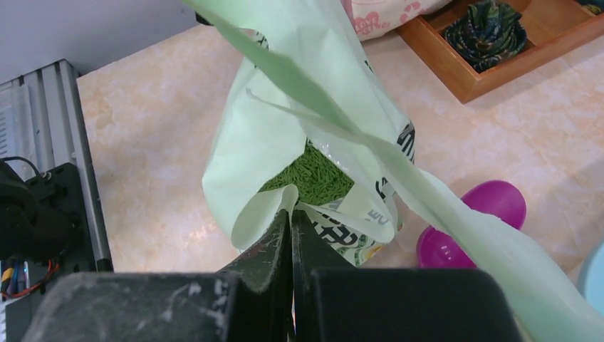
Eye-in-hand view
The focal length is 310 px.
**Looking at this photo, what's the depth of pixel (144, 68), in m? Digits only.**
0.482

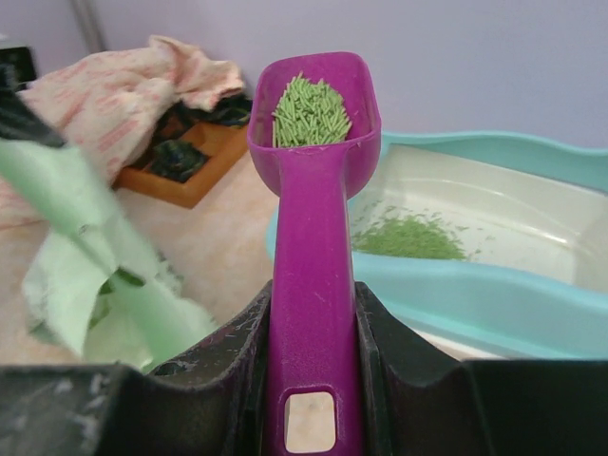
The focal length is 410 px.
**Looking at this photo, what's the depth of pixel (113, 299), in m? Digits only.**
0.359

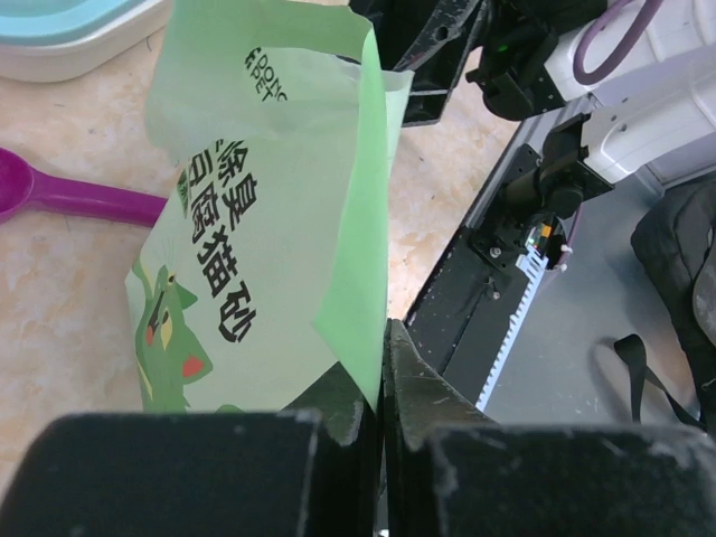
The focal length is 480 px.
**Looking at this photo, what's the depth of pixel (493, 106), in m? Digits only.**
0.425

